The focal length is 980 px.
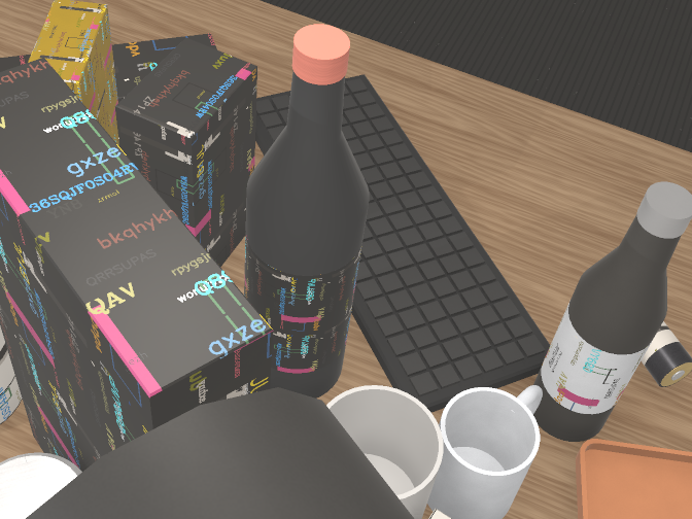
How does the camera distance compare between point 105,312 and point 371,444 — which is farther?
point 371,444

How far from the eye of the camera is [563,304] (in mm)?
810

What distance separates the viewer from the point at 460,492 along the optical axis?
2.097 feet

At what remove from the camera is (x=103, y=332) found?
378mm

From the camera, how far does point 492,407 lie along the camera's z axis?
666mm

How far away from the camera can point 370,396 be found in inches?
25.24

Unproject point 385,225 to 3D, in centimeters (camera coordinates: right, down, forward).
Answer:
(3.3, -2.9, 82.5)

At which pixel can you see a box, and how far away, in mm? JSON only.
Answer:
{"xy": [196, 139], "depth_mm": 655}

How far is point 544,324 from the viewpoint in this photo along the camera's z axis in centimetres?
79.4

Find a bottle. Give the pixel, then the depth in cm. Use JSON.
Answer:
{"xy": [612, 319], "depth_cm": 61.8}

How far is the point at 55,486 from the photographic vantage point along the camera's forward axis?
1.762ft

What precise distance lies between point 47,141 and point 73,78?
229 millimetres

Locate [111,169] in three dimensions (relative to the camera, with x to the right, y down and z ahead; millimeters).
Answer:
(-103, -39, 433)

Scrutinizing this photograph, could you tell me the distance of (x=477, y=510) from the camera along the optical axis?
0.650 m

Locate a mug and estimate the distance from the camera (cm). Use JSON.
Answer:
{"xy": [487, 445], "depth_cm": 70.2}

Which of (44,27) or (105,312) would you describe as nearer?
(105,312)

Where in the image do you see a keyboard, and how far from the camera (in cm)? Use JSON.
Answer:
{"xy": [421, 267], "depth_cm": 79.9}

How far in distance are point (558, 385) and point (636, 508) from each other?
0.105 metres

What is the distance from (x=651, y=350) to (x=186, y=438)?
600 mm

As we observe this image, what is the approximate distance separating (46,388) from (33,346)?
0.118ft

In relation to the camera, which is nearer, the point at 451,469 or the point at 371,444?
the point at 451,469
